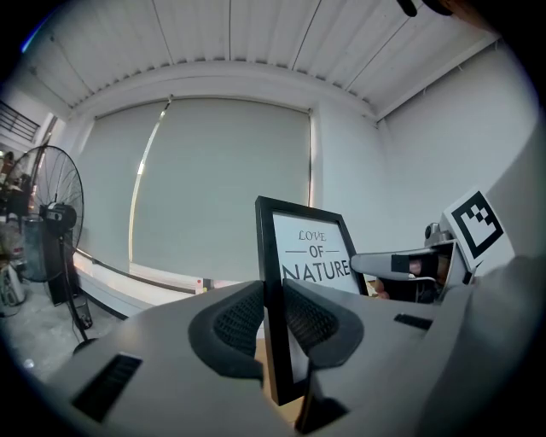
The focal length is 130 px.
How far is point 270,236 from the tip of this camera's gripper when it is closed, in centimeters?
3.9

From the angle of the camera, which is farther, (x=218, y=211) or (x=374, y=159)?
(x=374, y=159)

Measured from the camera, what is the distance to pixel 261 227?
12.5 centimetres

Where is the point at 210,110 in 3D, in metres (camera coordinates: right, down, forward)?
(-0.808, -1.338, 1.247)

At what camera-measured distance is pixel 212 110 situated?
1.25 m

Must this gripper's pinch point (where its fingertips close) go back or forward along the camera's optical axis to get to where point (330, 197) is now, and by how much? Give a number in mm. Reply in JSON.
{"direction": "forward", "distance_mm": 1108}

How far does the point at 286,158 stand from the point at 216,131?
34.68 inches

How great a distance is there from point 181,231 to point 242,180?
82.6 centimetres

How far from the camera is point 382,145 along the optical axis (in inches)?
59.70

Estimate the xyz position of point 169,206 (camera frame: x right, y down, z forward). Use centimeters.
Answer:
(-109.5, -10.3, 112.3)

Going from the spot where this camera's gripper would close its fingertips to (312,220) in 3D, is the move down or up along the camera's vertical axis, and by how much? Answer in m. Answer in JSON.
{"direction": "up", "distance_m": 0.049}

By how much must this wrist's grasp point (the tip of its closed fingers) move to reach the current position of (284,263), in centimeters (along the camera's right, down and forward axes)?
(0.2, -0.8, 1.1)

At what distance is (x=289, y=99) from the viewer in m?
1.37

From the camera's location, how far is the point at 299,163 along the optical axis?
1.44m

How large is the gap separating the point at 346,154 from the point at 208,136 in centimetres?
161.0

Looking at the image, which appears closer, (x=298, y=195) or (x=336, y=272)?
(x=336, y=272)

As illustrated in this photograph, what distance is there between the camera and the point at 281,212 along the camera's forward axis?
5.56 inches

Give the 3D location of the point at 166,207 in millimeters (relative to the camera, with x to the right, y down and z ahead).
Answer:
(-1127, -95, 1117)

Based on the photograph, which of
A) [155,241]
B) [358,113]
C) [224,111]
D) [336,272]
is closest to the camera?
[336,272]

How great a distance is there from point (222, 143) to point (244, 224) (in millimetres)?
928

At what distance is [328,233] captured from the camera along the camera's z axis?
0.509 ft

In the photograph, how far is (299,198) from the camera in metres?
1.41

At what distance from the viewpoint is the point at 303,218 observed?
14.9cm

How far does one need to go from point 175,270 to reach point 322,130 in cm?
223.6

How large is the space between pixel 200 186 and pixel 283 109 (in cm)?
146.2

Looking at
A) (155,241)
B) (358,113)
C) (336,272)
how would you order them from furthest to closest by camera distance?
(358,113) > (155,241) > (336,272)
